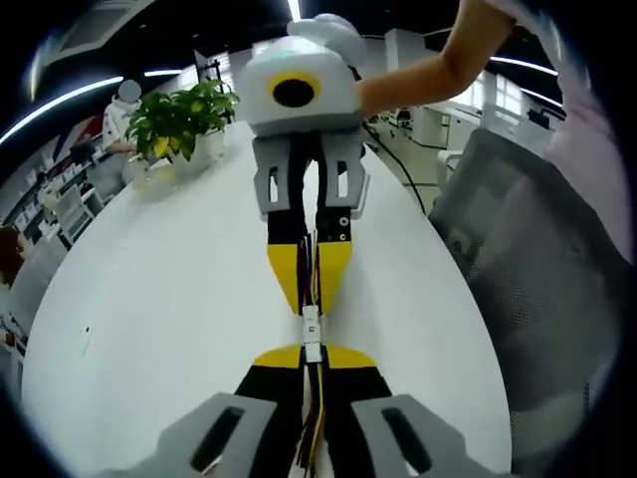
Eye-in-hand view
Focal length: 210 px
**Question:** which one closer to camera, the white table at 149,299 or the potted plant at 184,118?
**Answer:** The white table

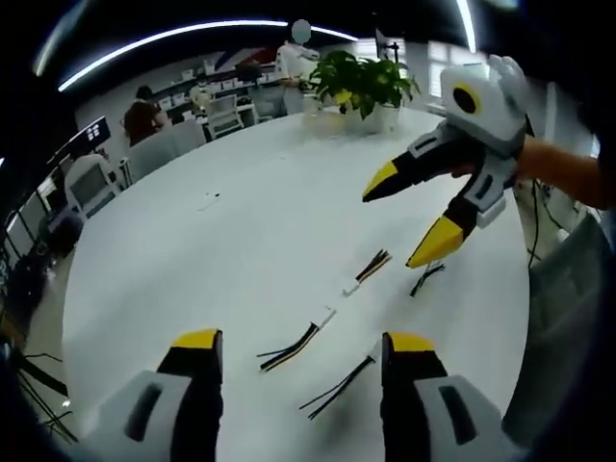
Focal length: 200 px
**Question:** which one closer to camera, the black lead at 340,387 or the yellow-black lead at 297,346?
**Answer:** The black lead

